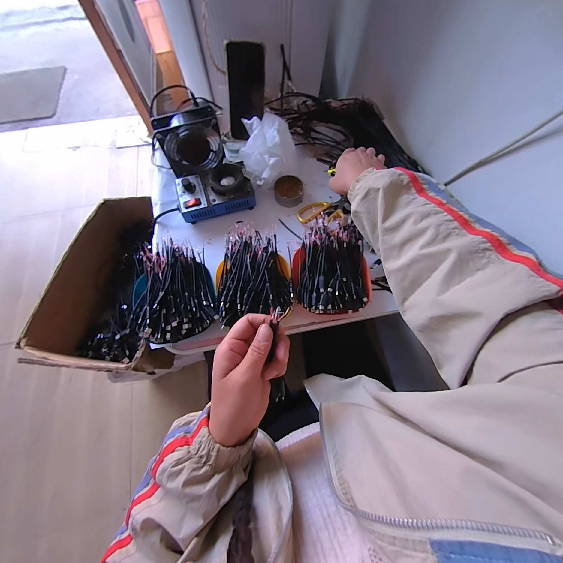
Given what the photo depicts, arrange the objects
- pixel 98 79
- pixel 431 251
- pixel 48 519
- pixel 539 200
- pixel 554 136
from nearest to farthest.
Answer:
pixel 431 251, pixel 554 136, pixel 539 200, pixel 48 519, pixel 98 79

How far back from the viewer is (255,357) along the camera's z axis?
0.801 ft

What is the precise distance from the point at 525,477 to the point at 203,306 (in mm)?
379

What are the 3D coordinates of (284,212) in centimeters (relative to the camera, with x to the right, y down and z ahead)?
(0.6, -15.0, 52.2)

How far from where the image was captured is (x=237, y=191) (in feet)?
1.598

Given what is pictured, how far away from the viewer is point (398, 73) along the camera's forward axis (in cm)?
56.2

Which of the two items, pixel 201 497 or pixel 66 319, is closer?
pixel 201 497

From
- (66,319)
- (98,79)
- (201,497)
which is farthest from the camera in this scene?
(98,79)

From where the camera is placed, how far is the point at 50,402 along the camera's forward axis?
0.840 metres

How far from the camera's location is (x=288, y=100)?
24.04 inches

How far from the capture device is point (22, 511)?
738mm

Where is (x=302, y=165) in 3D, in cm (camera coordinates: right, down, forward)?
(4.5, -25.5, 52.9)

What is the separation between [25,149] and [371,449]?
74.80 inches

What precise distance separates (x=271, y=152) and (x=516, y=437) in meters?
0.539

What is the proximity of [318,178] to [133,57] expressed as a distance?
3.793 ft

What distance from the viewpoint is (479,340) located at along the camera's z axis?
0.731 feet

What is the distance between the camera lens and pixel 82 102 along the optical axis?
55.00 inches

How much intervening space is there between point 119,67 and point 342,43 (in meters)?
0.843

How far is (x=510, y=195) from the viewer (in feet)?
1.250

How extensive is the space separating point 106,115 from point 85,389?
1466 millimetres

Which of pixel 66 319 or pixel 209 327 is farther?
pixel 66 319

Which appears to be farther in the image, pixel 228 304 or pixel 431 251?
pixel 228 304

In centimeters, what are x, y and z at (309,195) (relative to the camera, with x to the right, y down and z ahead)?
(6.3, -19.0, 53.6)
